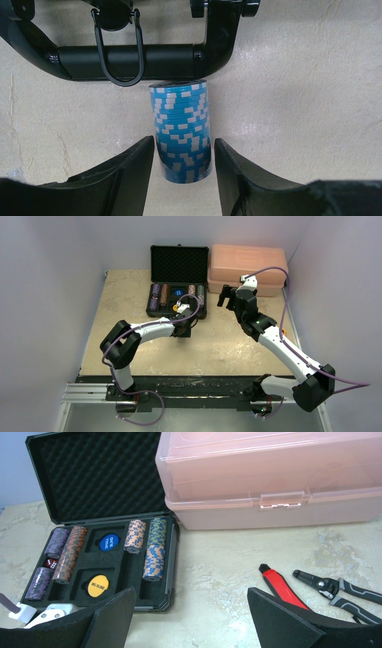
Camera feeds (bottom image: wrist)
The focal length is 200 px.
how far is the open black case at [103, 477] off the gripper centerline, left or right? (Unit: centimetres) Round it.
Left 21 cm
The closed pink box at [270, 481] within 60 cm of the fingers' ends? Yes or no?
Yes
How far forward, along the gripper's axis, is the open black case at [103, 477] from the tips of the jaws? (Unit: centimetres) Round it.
37 cm
